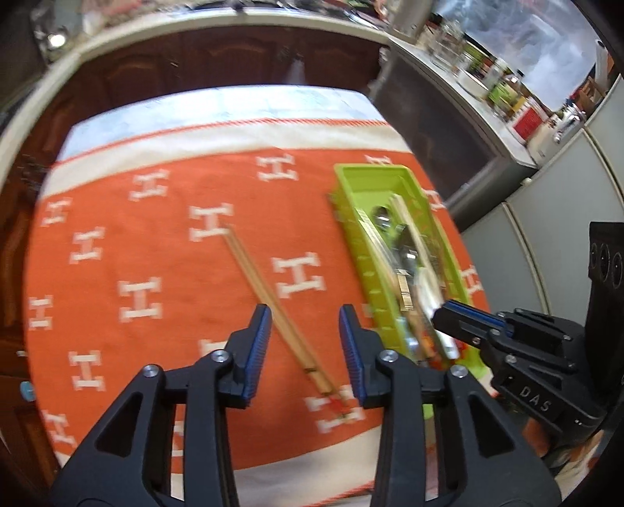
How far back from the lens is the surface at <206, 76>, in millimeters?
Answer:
600
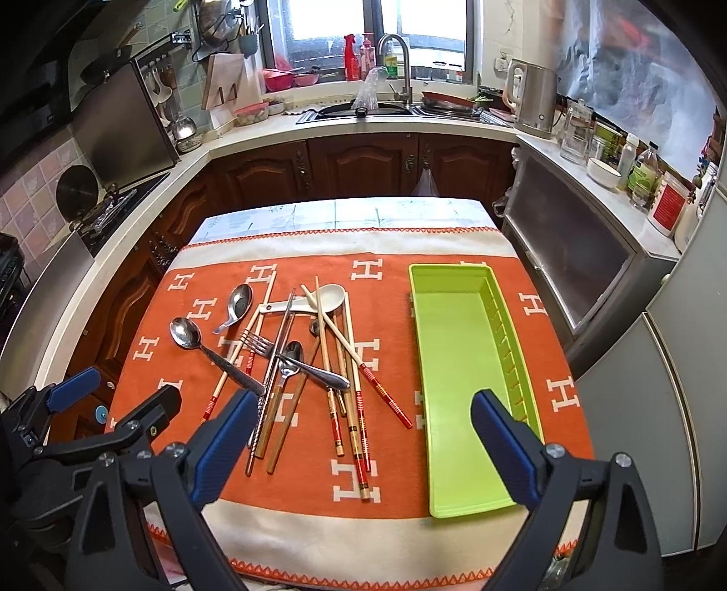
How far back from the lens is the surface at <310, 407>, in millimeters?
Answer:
294
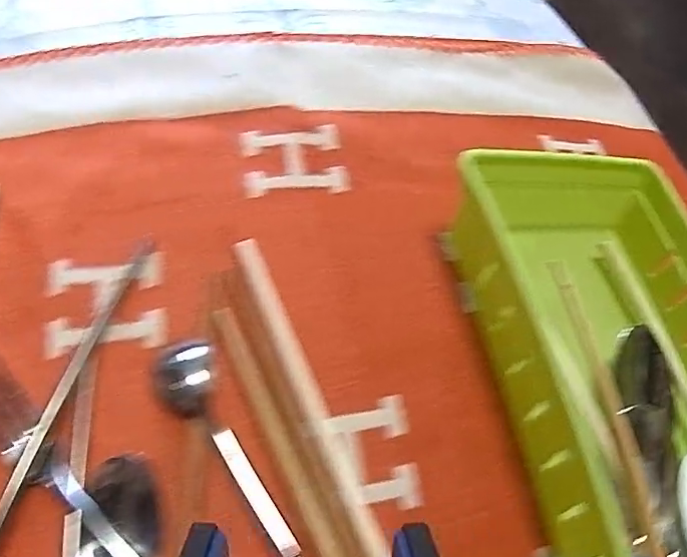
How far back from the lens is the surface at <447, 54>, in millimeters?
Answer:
383
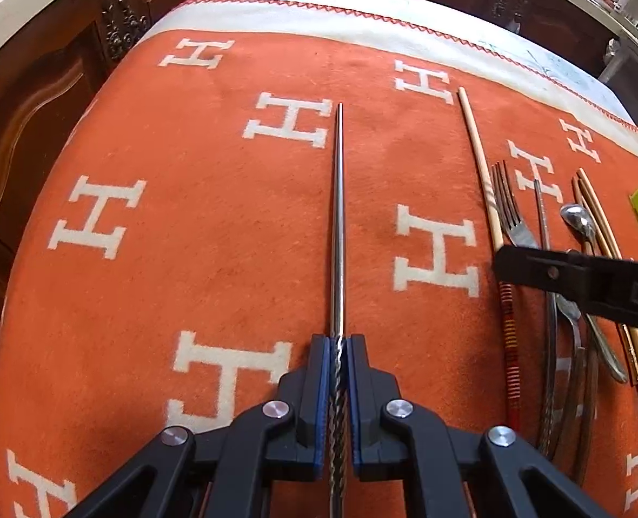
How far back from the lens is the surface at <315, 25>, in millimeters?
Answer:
239
